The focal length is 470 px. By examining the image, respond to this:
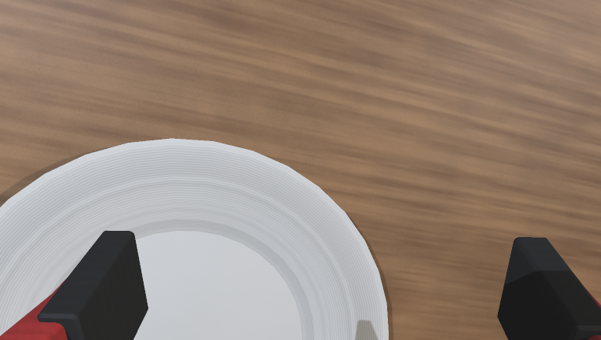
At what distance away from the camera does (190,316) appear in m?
0.287

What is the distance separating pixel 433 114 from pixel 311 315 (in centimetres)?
15.1

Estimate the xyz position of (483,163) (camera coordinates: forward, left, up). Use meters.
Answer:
(0.318, -0.123, 0.004)

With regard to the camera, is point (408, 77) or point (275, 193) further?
point (408, 77)

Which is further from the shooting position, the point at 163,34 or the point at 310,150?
the point at 310,150

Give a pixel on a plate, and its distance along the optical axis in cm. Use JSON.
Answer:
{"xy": [201, 254], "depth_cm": 28.3}

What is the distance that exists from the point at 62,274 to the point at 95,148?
7.3cm

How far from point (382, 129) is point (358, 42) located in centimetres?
5.6

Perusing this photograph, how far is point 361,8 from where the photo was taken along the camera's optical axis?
287mm

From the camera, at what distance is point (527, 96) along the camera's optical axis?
318 mm

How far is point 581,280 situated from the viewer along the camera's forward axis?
1.141 feet

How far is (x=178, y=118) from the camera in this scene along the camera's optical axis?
0.274 m

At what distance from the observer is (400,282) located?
31.7 cm

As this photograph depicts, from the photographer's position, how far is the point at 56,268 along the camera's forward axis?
0.264 meters

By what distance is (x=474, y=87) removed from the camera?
1.016 ft

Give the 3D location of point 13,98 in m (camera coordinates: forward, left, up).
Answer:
(0.255, 0.153, 0.038)

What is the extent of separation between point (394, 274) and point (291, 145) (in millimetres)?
112

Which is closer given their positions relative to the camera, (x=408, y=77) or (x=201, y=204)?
(x=201, y=204)
